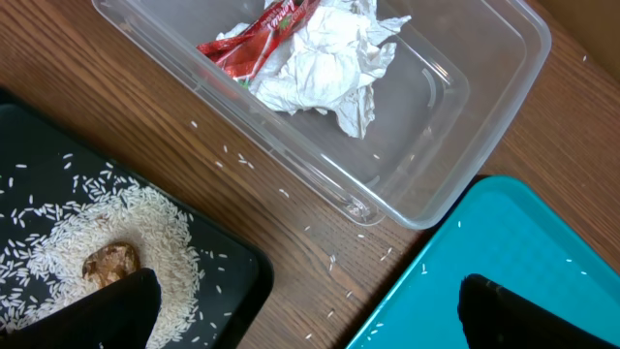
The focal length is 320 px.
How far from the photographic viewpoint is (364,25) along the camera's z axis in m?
0.279

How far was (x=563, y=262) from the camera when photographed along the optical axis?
0.325 meters

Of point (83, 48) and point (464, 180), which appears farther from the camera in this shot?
point (83, 48)

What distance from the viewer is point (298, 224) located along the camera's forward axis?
11.14 inches

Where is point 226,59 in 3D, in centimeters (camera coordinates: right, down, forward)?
(-6.8, -9.4, 25.3)

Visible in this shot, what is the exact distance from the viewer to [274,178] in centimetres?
28.3

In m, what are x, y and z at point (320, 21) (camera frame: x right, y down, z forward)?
(0.008, -0.133, 0.271)

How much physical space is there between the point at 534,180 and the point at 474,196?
0.264 ft

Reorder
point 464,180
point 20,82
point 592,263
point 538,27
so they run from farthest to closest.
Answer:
point 592,263, point 20,82, point 538,27, point 464,180

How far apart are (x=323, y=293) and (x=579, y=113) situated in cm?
35.0

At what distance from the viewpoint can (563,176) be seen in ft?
1.117

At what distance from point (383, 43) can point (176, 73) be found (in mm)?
194

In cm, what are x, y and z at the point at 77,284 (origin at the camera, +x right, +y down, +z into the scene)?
(-18.2, 8.5, 24.3)

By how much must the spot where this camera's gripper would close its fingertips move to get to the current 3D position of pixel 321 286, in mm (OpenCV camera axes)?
(10, 65, 186)

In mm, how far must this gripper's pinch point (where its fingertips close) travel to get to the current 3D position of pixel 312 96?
189

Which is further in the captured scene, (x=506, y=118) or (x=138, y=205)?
(x=138, y=205)

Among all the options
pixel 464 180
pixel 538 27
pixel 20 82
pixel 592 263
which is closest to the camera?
pixel 464 180

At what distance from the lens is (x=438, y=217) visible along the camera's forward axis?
192mm

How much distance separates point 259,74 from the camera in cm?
25.9

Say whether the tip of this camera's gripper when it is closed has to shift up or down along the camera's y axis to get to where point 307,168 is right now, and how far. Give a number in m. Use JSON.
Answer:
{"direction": "up", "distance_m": 0.040}

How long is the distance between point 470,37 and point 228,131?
0.227 m

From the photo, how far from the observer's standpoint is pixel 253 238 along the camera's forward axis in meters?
0.275

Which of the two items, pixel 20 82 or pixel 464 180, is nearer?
pixel 464 180

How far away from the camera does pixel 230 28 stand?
28.6 centimetres

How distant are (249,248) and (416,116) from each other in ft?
0.656

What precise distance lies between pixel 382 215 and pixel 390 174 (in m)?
0.039

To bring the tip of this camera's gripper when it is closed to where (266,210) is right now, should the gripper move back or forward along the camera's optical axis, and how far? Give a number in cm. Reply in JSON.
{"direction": "forward", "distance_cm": 18.4}
